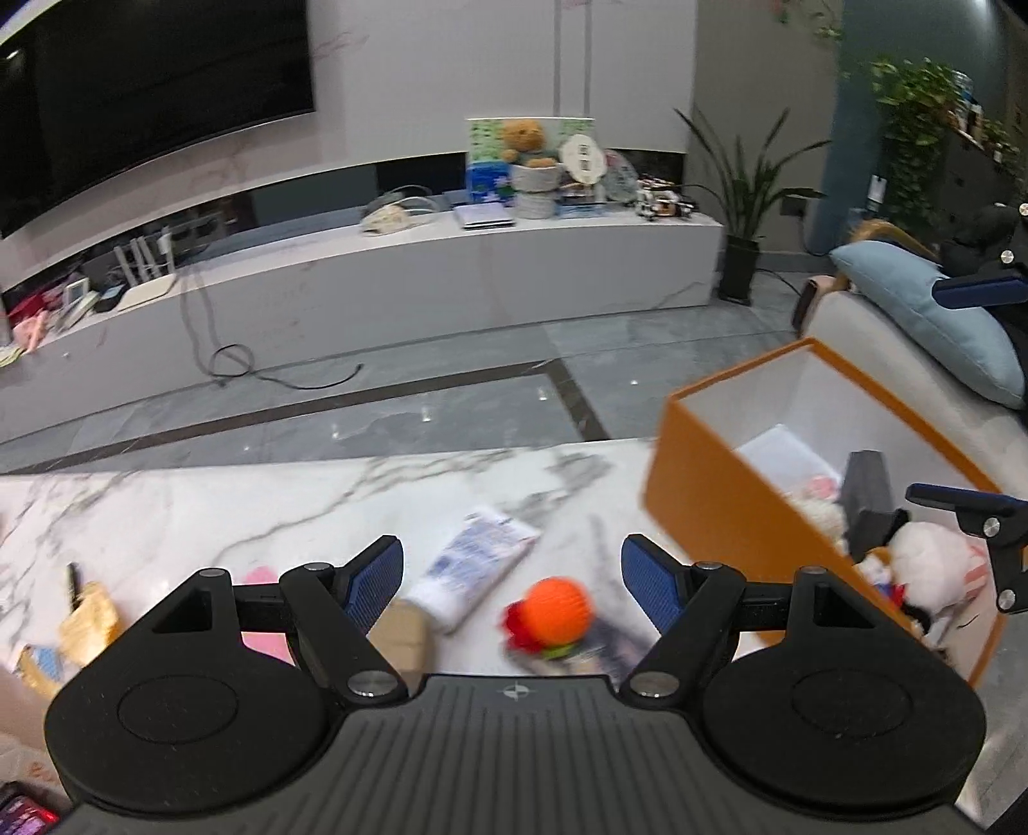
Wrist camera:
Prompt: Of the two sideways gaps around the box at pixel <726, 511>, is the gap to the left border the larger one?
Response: yes

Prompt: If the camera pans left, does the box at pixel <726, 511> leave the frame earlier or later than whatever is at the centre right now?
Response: earlier

